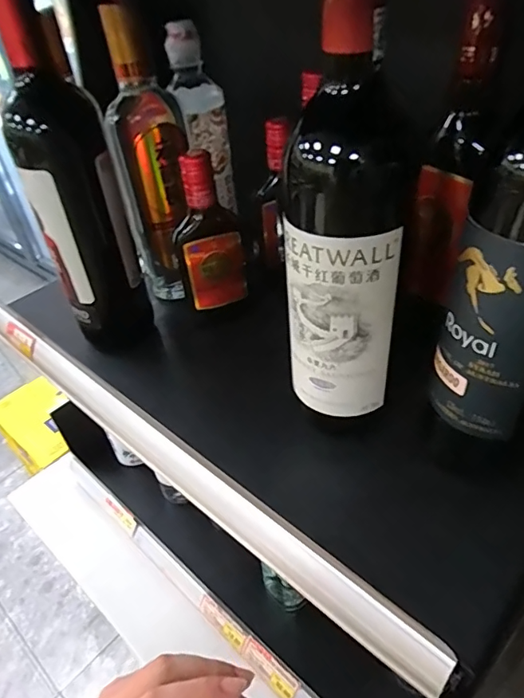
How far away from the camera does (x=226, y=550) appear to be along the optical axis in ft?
2.082

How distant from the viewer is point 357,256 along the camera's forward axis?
0.867 ft

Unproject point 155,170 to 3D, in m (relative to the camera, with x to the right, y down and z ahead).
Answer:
(-0.096, -0.161, 0.454)

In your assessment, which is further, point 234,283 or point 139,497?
point 139,497

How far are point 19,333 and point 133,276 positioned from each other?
15.0cm

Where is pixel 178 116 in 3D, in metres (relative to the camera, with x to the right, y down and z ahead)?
(-0.076, -0.210, 0.456)

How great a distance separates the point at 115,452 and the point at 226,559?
225 mm

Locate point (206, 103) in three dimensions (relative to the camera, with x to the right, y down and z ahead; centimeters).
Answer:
(-5.3, -23.4, 48.3)

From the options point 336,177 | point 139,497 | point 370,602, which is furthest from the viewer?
point 139,497

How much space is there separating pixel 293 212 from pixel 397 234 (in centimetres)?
5.8

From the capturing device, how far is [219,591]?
63.1 cm

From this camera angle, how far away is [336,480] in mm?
379

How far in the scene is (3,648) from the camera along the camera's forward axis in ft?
4.339

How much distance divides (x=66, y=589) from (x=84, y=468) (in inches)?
38.29

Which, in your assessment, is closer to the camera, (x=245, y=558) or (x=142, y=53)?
(x=142, y=53)

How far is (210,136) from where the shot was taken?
1.619ft

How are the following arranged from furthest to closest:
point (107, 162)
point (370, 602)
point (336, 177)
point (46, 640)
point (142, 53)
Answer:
point (46, 640) > point (142, 53) > point (107, 162) > point (370, 602) > point (336, 177)

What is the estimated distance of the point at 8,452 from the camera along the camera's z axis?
6.025ft

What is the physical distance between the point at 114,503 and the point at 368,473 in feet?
1.400

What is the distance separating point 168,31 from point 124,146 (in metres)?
0.126

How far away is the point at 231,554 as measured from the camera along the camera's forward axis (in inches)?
24.77

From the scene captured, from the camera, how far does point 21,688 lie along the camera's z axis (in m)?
1.268

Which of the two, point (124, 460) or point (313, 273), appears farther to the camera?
point (124, 460)
